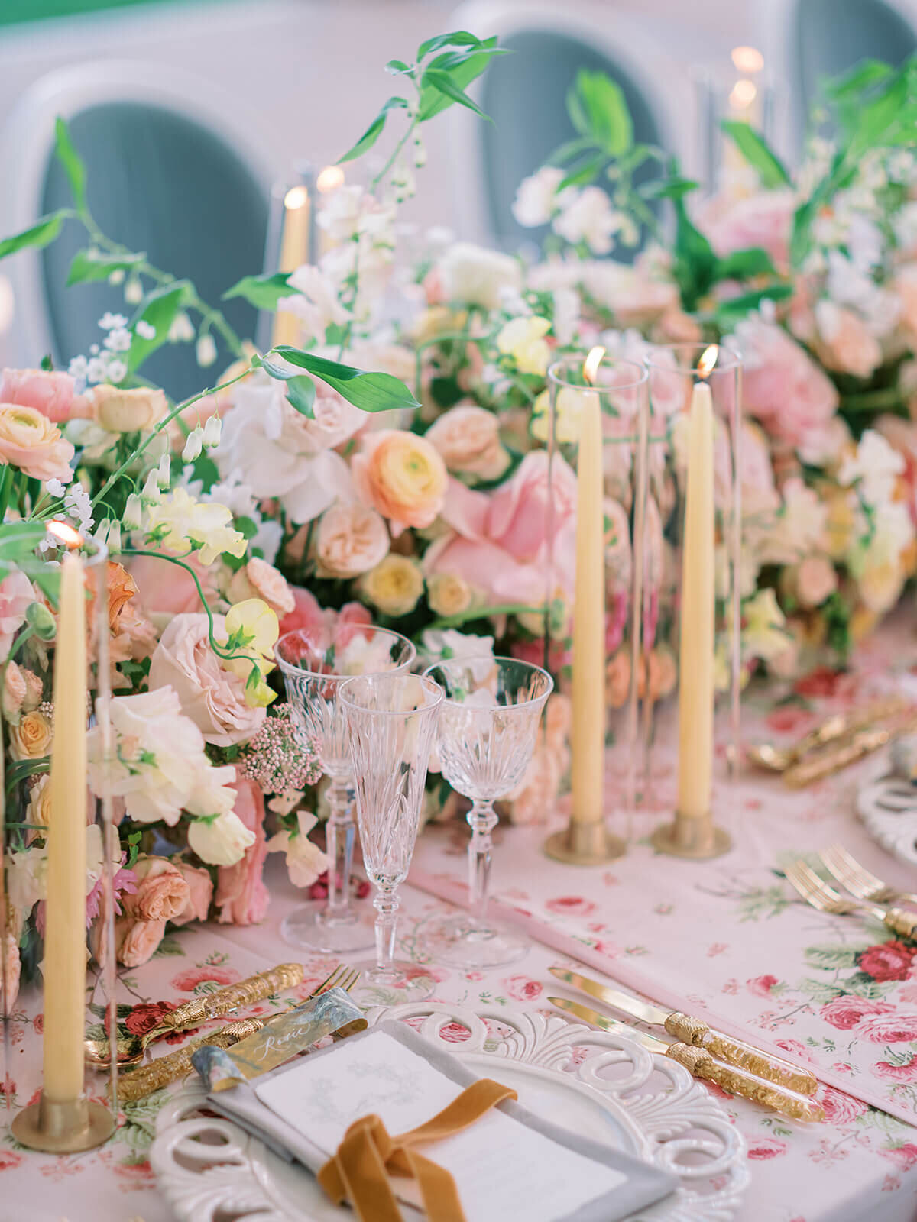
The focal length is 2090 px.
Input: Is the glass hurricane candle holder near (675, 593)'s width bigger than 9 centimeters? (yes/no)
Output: No
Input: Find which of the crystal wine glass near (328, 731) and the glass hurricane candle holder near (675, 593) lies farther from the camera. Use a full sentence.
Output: Of the crystal wine glass near (328, 731) and the glass hurricane candle holder near (675, 593), the one with the larger depth is the glass hurricane candle holder.
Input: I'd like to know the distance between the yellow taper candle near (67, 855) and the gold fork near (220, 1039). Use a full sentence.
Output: The straight-line distance between the yellow taper candle near (67, 855) and the gold fork near (220, 1039) is 15.7 centimeters.
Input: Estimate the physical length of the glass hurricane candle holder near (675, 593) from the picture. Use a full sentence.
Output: Based on the photo, the length of the glass hurricane candle holder near (675, 593) is estimated at 33.6 centimeters.
